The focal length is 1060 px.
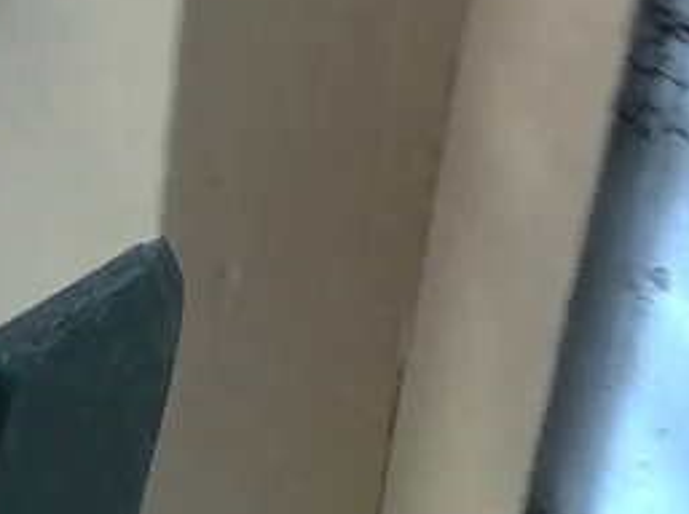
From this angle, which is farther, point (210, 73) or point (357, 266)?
point (357, 266)

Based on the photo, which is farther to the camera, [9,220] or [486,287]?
[9,220]

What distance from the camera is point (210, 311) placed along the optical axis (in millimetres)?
207

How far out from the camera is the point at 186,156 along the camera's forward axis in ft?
0.637

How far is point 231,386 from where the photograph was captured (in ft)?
0.705

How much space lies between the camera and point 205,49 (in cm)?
18.7

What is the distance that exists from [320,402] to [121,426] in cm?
9.9

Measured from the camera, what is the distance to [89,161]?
0.233 meters

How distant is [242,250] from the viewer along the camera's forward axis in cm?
20.5

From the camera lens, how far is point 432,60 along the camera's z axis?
0.202m

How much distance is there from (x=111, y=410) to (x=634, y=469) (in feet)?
0.334

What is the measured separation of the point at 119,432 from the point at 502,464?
0.305 ft

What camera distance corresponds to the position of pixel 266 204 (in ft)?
0.666

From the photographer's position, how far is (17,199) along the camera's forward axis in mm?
293

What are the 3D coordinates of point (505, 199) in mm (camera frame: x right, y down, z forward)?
(30, -11, 194)

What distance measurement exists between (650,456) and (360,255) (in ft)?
0.225

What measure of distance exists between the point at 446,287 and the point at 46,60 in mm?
114

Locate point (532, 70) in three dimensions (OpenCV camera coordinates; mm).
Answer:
(33, -33, 183)

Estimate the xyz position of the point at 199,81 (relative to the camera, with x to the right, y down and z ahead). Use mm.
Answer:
(-25, -31, 189)

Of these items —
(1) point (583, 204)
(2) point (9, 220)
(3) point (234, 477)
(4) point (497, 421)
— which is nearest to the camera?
(1) point (583, 204)

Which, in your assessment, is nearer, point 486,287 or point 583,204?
point 583,204

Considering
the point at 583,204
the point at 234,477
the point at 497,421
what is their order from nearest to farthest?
the point at 583,204, the point at 497,421, the point at 234,477

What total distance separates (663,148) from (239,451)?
0.105 metres
